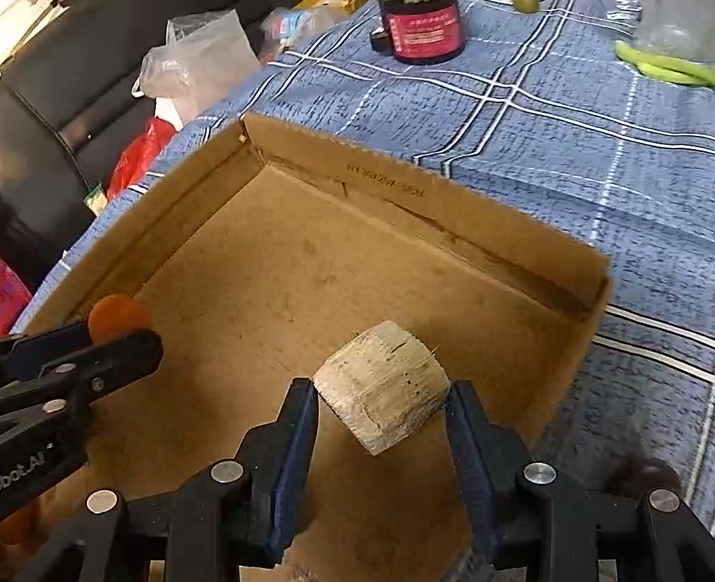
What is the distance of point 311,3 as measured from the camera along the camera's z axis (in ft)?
2.928

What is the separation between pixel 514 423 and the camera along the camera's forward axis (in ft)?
0.448

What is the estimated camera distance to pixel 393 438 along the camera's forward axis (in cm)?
11.5

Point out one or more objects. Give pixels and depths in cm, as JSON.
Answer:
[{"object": "orange fruit", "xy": [117, 314], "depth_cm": 15.7}, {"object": "red label", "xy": [421, 21], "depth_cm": 24.6}]

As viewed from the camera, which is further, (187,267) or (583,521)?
(187,267)

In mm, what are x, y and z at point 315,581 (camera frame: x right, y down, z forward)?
(-16, 100, 122)

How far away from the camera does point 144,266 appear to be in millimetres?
216

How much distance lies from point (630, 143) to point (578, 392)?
0.148 m

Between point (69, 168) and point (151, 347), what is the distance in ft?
2.902

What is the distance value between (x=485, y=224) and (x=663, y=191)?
0.359ft

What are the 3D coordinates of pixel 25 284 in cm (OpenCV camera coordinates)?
(-74.7, -0.7, 74.6)

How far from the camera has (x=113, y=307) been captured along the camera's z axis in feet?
0.517

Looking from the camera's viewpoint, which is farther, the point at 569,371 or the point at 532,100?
the point at 532,100

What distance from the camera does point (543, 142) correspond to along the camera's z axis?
0.675 feet

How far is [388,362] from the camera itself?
113 millimetres

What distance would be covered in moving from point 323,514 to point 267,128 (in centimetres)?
18.4

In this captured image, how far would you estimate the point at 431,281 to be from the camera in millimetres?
175

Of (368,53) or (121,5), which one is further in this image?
(121,5)
